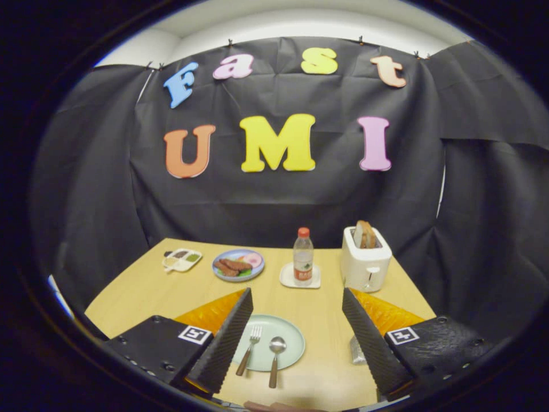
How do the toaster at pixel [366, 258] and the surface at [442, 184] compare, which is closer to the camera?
I'd say the toaster at pixel [366, 258].
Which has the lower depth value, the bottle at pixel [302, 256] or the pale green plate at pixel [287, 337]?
Should be the pale green plate.
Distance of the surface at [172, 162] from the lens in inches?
Around 35.0 inches.
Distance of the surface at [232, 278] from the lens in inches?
Estimated at 22.7 inches.
